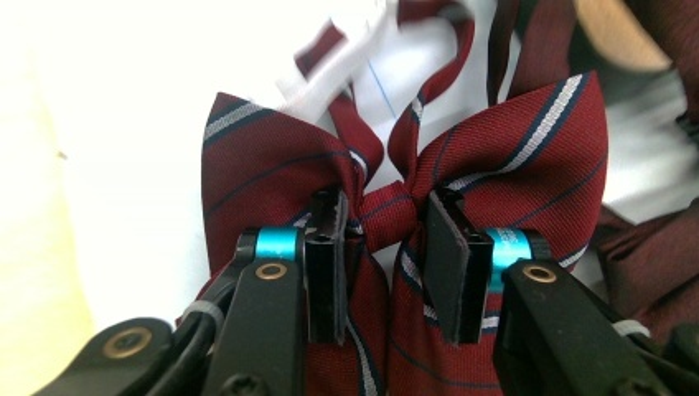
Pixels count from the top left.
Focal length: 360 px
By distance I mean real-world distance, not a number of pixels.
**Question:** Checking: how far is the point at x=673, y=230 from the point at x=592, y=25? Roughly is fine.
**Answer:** 7 cm

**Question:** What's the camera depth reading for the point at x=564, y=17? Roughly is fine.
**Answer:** 9 cm

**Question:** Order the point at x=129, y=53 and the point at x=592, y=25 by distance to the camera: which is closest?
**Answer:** The point at x=592, y=25

